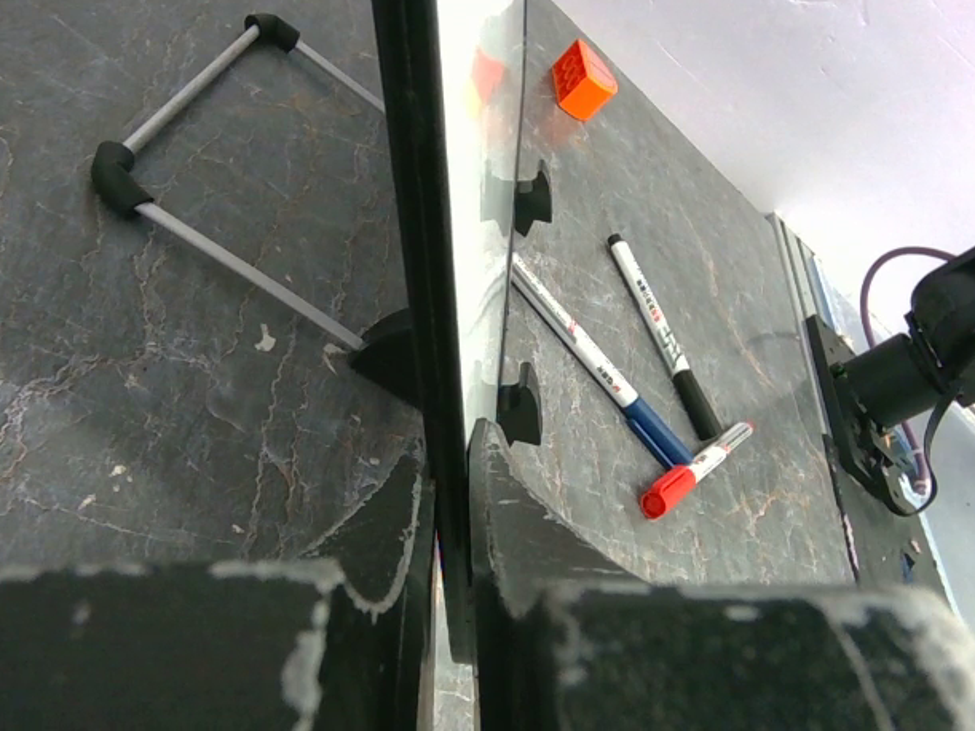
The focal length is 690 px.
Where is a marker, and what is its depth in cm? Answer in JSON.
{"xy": [680, 372], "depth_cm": 39.1}
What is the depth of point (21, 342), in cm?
17.2
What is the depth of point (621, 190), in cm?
51.1
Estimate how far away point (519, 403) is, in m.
0.247
